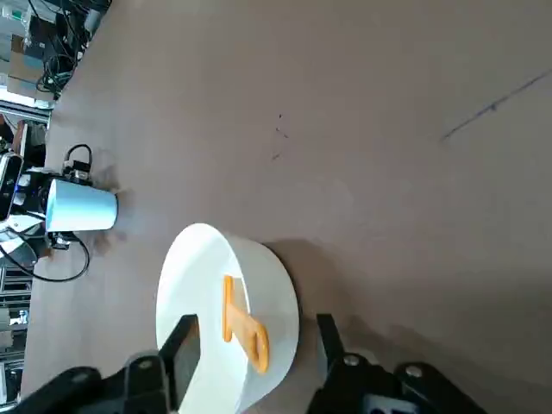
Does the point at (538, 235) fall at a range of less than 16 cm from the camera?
yes
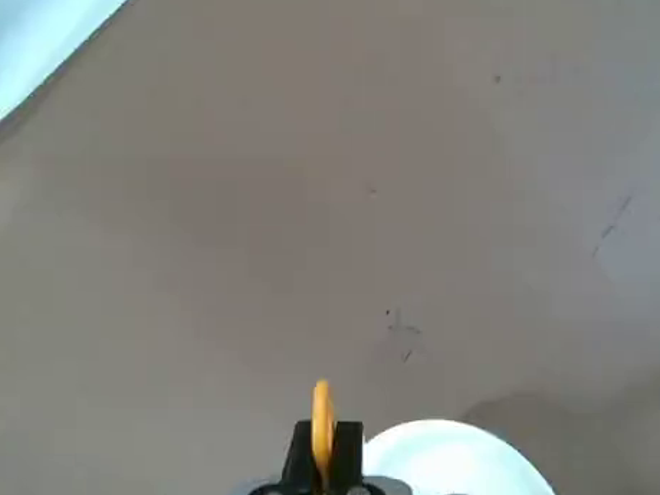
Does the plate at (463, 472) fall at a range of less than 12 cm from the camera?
no
